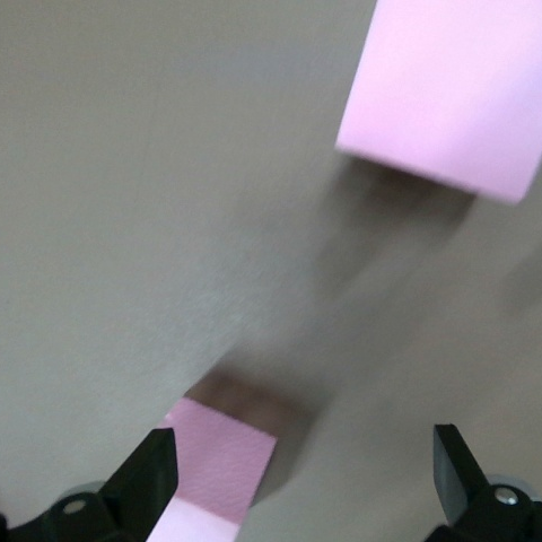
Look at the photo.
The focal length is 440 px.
Before approaching the pink block at 464,85, the arm must first move 4.6 centimeters right and 11.6 centimeters up.
